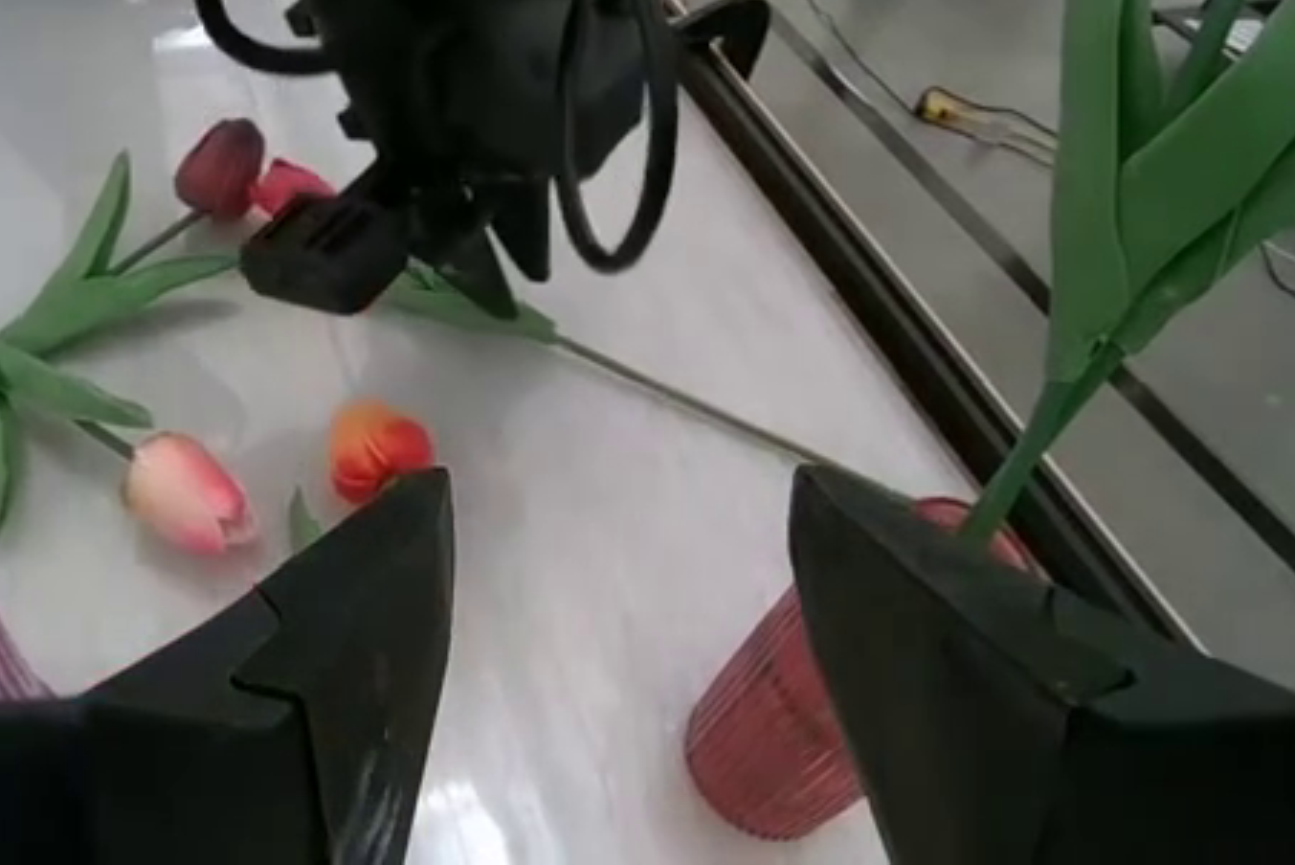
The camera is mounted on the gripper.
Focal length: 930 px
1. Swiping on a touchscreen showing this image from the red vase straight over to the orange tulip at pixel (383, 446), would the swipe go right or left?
Left
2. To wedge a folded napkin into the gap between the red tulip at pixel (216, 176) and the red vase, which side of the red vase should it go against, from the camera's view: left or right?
Left
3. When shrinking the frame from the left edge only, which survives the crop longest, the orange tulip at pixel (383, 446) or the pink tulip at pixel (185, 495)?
The orange tulip
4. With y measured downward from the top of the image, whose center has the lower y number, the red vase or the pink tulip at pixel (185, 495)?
The pink tulip
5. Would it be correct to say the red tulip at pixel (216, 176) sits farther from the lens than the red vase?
Yes
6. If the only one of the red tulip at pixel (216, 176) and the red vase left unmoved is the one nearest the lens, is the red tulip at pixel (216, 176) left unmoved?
No
